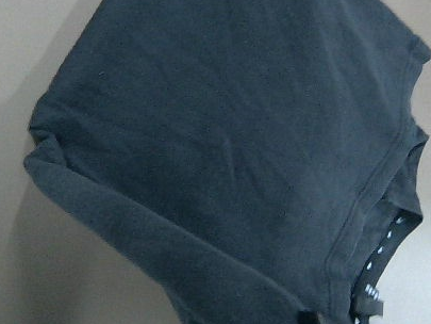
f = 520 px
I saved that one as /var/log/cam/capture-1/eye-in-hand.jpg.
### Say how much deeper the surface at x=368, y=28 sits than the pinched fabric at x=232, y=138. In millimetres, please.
82 mm behind.

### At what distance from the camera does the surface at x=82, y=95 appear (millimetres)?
Looks like 283 mm.

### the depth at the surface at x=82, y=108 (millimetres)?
Roughly 283 mm from the viewpoint.

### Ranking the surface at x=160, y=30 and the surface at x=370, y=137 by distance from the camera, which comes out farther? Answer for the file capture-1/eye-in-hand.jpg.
I think the surface at x=370, y=137.

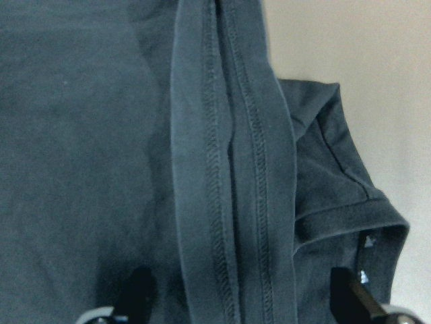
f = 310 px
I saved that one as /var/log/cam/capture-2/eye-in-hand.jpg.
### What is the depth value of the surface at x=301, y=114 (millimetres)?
Approximately 185 mm.

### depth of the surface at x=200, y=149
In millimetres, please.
I'd estimate 153 mm.

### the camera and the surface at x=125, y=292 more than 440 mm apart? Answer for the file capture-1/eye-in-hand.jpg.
no

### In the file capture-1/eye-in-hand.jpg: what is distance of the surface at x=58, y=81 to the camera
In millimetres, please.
The depth is 279 mm.

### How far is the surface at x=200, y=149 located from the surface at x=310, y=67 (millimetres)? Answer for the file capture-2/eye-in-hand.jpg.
About 105 mm, straight-line.

